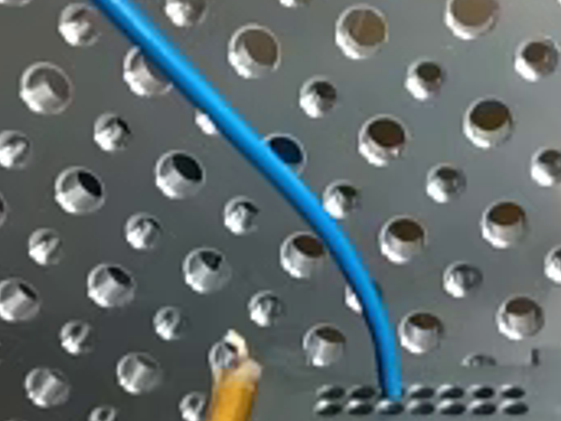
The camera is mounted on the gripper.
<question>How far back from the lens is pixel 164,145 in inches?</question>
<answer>Depth: 7.6 inches.</answer>
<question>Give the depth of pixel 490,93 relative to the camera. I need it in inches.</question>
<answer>The depth is 7.0 inches.</answer>
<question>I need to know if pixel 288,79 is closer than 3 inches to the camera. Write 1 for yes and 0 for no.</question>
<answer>0</answer>
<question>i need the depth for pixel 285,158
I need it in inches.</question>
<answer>It's about 7.6 inches away.</answer>
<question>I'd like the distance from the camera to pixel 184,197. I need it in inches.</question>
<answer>I'd say 7.7 inches.</answer>
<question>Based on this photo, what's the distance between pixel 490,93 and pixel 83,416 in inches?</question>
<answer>About 4.3 inches, straight-line.</answer>
